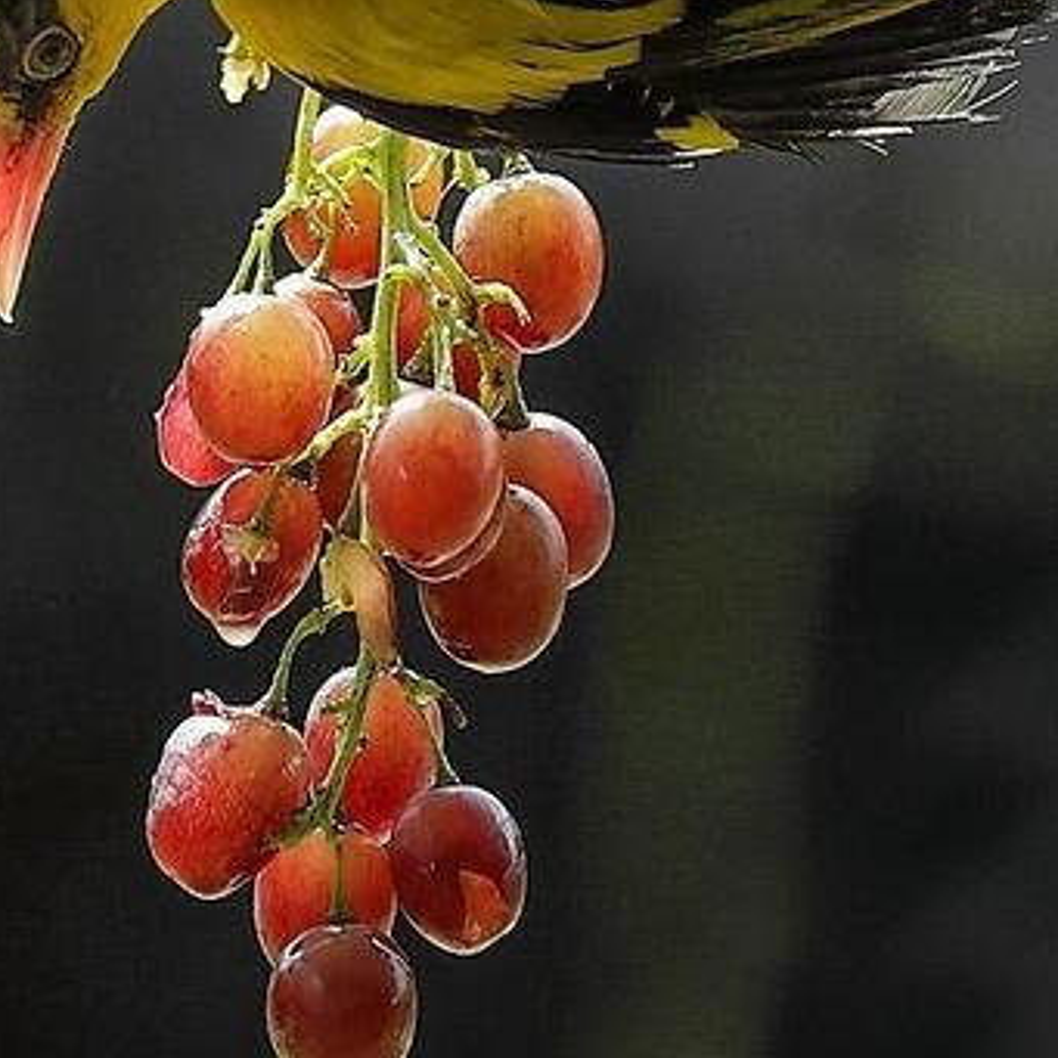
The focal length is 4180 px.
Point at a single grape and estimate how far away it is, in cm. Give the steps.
Position in the image: (224, 795)
Edges: (187, 888), (255, 712)
Apparent size = sqrt((255 - 187)^2 + (888 - 712)^2) = 189 px
Real size: about 2.5 cm
Depth = focal length * real size / apparent size = 4180 * 2.5 / 189 = 55.3 cm
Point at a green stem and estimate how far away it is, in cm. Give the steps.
Position in the image: (389, 274)
Edges: (380, 411), (395, 131)
Apparent size = sqrt((395 - 380)^2 + (411 - 131)^2) = 280 px
Real size: about 3.6 cm
Depth = focal length * real size / apparent size = 4180 * 3.6 / 280 = 53.7 cm
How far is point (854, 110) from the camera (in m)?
0.573
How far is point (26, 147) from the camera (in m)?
0.556
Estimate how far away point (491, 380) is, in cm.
56.4
